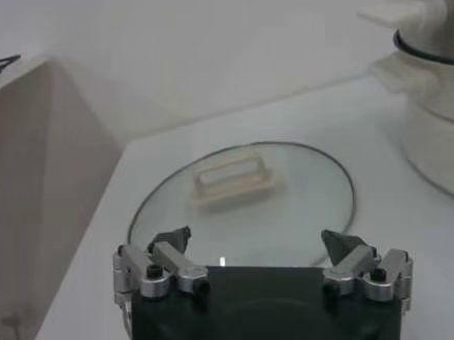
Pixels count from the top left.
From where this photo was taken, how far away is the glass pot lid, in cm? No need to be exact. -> Maybe 41 cm.
